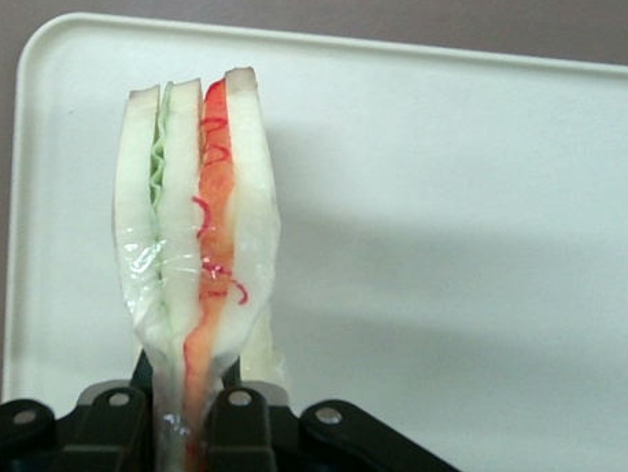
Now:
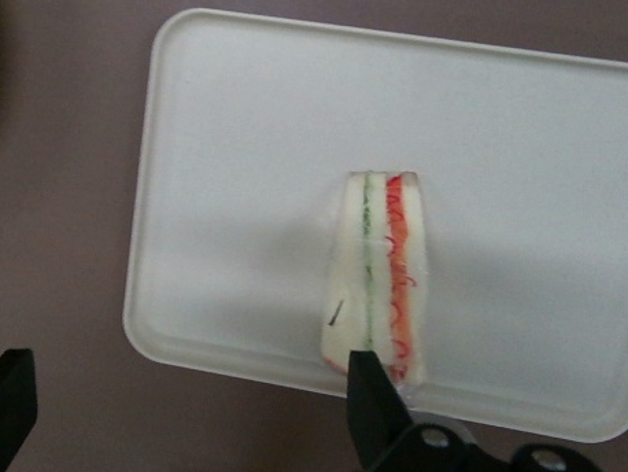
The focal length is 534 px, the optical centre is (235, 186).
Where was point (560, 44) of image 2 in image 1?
[578, 48]
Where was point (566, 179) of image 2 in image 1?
[593, 228]
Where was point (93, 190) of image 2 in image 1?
out of view
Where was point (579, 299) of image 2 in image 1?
[614, 386]
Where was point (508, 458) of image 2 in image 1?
on the gripper
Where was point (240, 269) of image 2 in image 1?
hidden
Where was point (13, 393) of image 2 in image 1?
on the gripper
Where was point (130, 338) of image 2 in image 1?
hidden
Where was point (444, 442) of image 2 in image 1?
on the gripper
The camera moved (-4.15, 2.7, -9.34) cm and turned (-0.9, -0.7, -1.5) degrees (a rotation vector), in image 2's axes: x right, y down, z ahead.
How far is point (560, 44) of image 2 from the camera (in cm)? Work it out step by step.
Match in image 1: (578, 48)
Lens distortion: small
Without the rotation = (578, 48) rotated by (0.9, 0.7, 1.5) degrees = (592, 47)
Parallax in x = 592 − 560 = 32 px
Pixels from centre = 592 − 235 = 357 px
Depth = (focal length × move right − pixels from centre × move ahead) ÷ parallax = (534 × (-4.15) − 357 × (-9.34)) ÷ 32 = (-2216.1 − (-3334.38)) ÷ 32 = 1118.28 ÷ 32 = 34.9 cm
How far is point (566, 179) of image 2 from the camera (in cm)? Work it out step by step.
Match in image 1: (593, 228)
Lens distortion: small
Without the rotation = (593, 228) rotated by (0.9, 0.7, 1.5) degrees = (601, 229)
Parallax in y = 229 − 179 = 50 px
Pixels from centre = 229 − 186 = 43 px
Depth = (focal length × move down − pixels from centre × move ahead) ÷ parallax = (534 × 2.7 − 43 × (-9.34)) ÷ 50 = (1441.8 − (-401.62)) ÷ 50 = 1843.42 ÷ 50 = 36.9 cm
